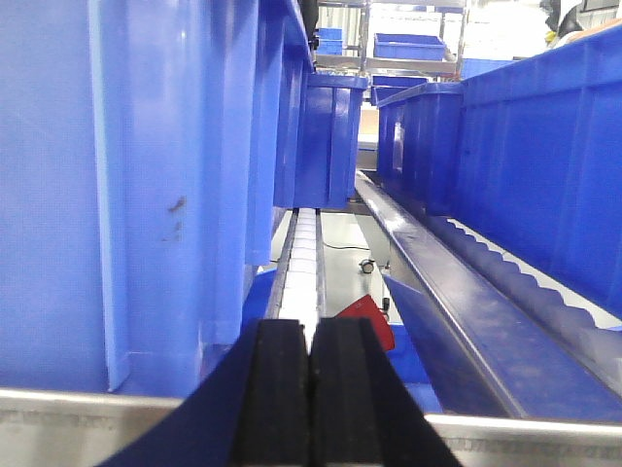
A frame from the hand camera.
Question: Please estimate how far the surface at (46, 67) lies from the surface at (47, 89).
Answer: 7 mm

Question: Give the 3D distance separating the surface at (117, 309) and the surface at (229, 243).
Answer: 57 mm

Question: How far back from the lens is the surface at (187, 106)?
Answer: 170 mm

